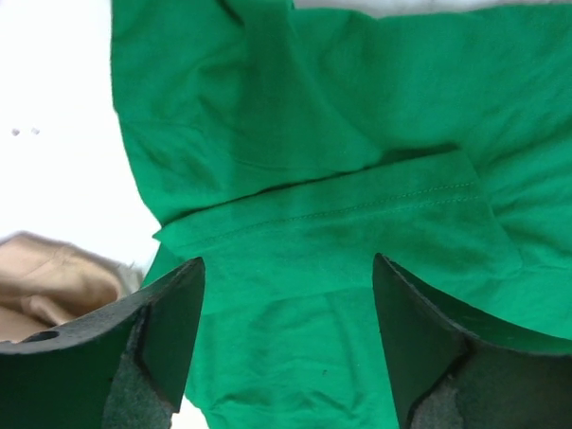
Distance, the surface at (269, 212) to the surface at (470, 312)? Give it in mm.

125

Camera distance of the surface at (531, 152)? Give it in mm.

163

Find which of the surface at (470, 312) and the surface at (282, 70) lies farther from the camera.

surface at (282, 70)

